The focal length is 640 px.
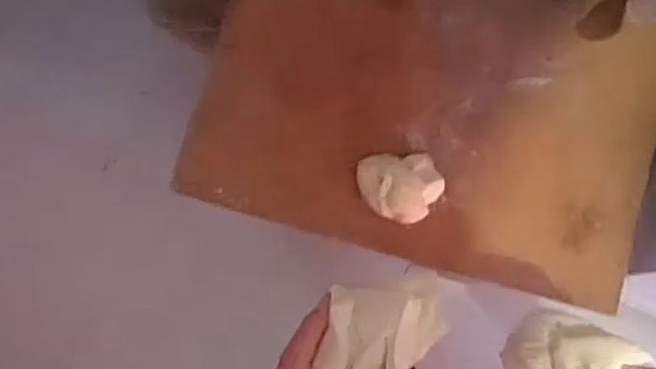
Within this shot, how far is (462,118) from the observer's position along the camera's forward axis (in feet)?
2.955

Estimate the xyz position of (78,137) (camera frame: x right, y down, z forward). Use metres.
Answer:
(-0.610, -0.109, 1.634)

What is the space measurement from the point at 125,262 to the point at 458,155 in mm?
1098

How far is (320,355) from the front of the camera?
46.9 cm

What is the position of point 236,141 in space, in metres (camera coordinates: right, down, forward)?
(-0.118, -0.053, 0.857)

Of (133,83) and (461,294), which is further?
(133,83)

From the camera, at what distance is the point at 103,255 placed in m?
1.643

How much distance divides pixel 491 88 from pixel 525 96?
0.048 metres

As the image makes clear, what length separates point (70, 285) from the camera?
1577 mm

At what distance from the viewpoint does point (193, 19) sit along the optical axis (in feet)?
3.913

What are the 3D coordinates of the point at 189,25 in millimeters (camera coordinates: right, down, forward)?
(-244, -278, 1202)

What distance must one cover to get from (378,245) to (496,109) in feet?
0.845

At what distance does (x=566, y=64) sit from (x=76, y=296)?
1.245 m

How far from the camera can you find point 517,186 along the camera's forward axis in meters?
0.875

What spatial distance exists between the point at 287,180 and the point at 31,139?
3.088ft

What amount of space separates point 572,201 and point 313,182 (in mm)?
348

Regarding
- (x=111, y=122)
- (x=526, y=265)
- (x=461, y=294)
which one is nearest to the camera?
(x=526, y=265)

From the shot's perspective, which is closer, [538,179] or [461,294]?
[538,179]

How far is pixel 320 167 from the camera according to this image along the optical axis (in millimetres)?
860

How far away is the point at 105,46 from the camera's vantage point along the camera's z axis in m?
1.692

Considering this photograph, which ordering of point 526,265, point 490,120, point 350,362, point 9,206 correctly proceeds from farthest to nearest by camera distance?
1. point 9,206
2. point 490,120
3. point 526,265
4. point 350,362

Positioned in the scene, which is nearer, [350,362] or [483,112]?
[350,362]

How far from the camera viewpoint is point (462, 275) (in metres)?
0.816
